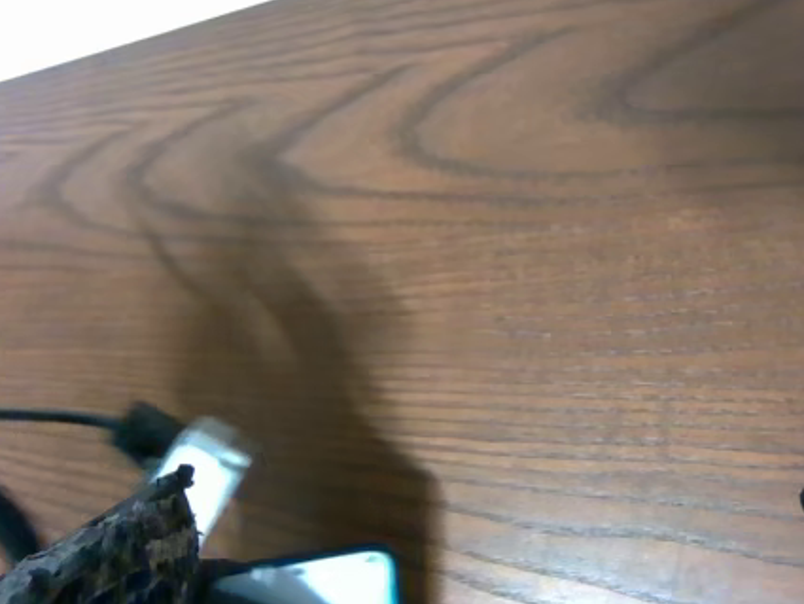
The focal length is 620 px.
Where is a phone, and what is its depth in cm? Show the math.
Position in the image: (324, 593)
Endpoints: (210, 590), (396, 590)
Apparent size = 396 - 210 = 186 px
True size ≈ 7.3 cm
Depth = focal length · true size / apparent size = 620 · 7.3 / 186 = 24.3 cm
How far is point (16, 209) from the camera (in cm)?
44.2
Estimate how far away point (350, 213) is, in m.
0.331
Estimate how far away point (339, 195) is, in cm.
33.5
